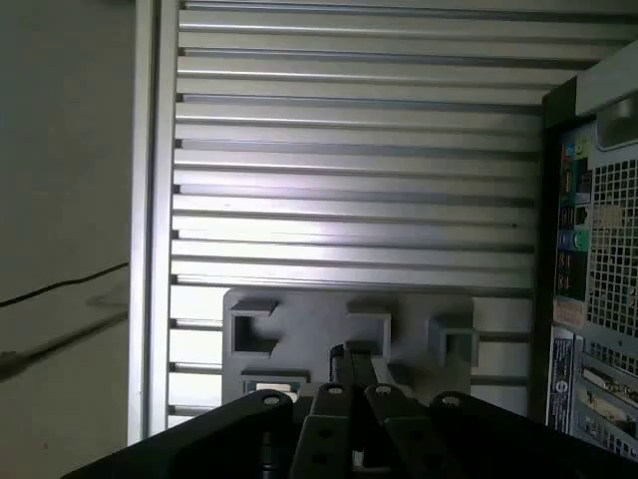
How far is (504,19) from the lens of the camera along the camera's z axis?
333 millimetres

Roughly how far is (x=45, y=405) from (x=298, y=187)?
1.299 meters

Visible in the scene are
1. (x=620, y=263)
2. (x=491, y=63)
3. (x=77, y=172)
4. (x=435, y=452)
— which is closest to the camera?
(x=435, y=452)

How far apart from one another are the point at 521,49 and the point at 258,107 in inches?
9.10

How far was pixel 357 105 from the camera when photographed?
1.114ft

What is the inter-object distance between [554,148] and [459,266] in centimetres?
12.3

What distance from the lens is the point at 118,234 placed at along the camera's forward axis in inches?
45.67

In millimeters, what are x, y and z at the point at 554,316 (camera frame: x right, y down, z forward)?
(193, 60, 321)

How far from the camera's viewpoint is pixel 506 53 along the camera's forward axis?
334 millimetres

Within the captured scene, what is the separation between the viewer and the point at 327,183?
0.343 meters

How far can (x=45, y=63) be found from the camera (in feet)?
3.773

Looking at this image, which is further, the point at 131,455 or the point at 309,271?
the point at 309,271

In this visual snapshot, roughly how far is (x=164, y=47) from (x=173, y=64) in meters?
0.017

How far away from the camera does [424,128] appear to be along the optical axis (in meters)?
0.340

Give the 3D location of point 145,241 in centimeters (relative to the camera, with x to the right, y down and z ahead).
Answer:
(-15.4, -0.2, 34.7)

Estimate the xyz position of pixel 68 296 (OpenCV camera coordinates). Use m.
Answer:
(-0.754, 0.157, 1.170)

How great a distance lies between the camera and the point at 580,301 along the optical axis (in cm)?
29.0

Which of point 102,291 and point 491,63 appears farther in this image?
point 102,291

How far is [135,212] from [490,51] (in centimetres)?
33.8

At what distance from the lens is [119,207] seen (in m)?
1.158

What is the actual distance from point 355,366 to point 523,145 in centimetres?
28.3

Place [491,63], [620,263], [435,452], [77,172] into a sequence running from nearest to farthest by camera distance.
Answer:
[435,452] < [620,263] < [491,63] < [77,172]

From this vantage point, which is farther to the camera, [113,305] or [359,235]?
[113,305]
